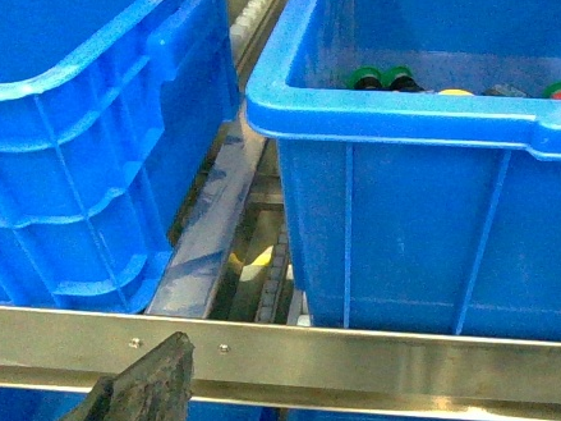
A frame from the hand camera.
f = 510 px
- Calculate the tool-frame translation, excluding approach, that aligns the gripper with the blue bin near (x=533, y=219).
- Move 7.7 cm to the right and 4.0 cm down.
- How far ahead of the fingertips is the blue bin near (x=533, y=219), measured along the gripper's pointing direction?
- It's 13.2 cm.
